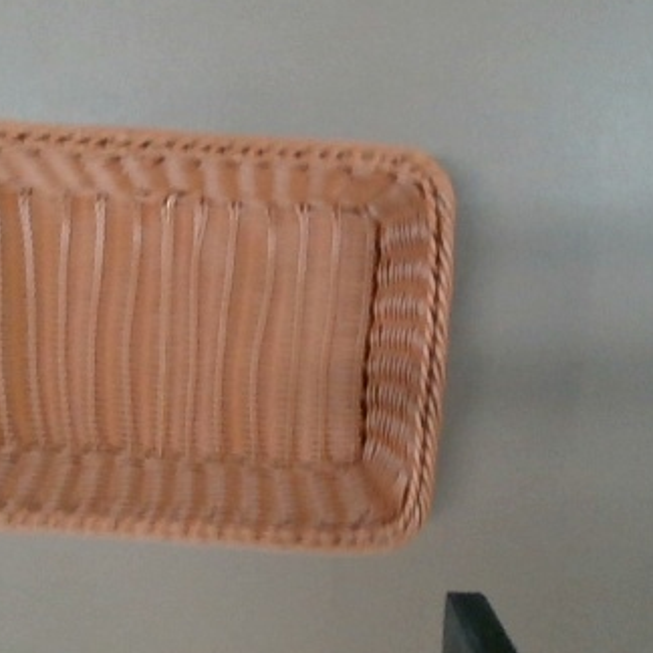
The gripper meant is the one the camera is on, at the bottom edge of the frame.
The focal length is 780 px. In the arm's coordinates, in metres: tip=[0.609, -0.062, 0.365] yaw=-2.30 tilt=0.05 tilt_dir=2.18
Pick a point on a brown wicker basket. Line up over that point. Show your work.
Brown wicker basket: at (134, 331)
Where the gripper would land: (255, 357)
Gap right in the picture: about -0.080 m
Gap up in the picture: about 0.019 m
Picture right, in the arm's axes = (cos(yaw), sin(yaw)) = (cos(-2.30), sin(-2.30)) = (-0.666, -0.746)
Picture up, in the arm's axes = (-sin(yaw), cos(yaw)) = (0.746, -0.666)
Move = gap right * picture right + gap up * picture up = -0.080 * (-0.666, -0.746) + 0.019 * (0.746, -0.666) = (0.067, 0.047) m
Goal = tip + move = (0.609, -0.062) + (0.067, 0.047) = (0.676, -0.015) m
Distance to move = sqrt(0.067^2 + 0.047^2) = 0.082 m
Lined up before moving (within 0.02 m)? 0.082 >= 0.02, so no
